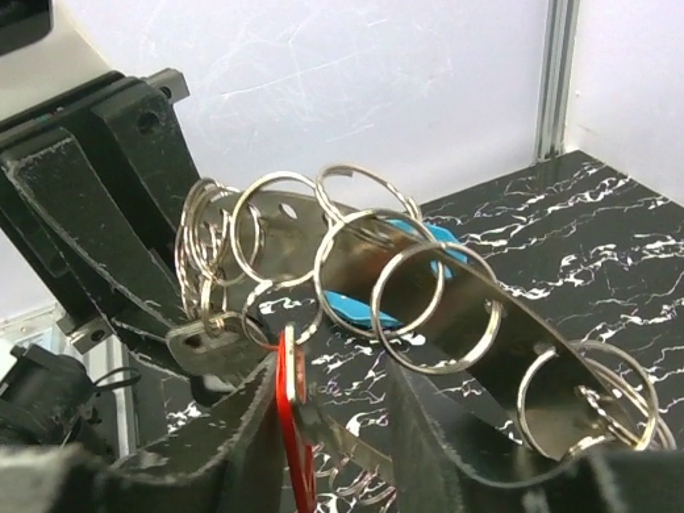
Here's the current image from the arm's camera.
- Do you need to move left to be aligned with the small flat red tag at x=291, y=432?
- yes
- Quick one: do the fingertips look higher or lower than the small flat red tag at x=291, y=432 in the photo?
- higher
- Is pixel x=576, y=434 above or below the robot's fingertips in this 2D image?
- below
